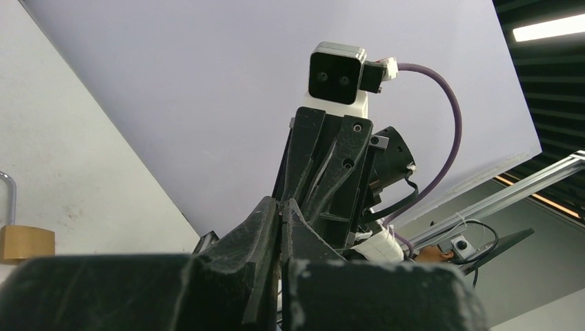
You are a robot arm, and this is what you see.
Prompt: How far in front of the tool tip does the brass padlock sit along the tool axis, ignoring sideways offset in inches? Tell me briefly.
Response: 3.0 inches in the pointing direction.

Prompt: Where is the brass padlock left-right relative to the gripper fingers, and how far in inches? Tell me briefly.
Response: Best guess: 12.7 inches left.

